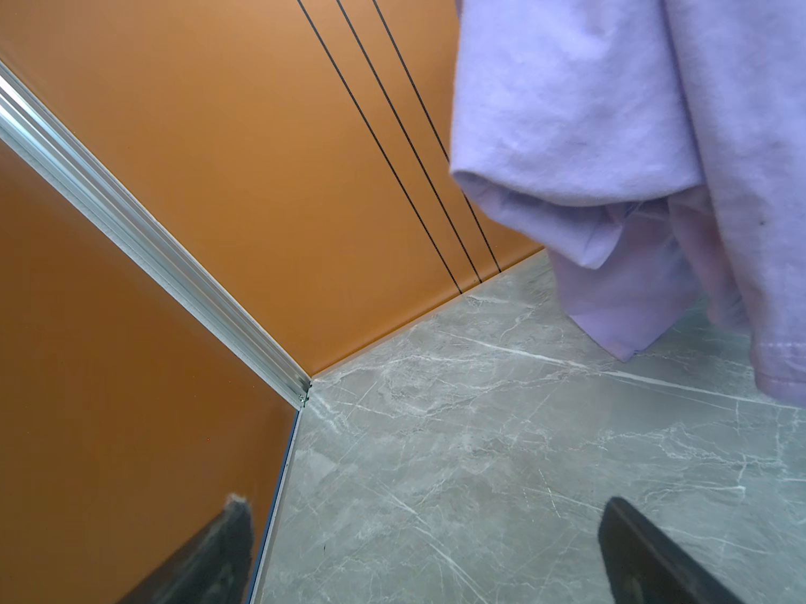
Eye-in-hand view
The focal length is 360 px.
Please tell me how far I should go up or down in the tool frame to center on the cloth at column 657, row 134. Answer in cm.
Move 8.3 centimetres up.
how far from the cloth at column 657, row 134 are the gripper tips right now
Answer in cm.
18.3 centimetres in a straight line.
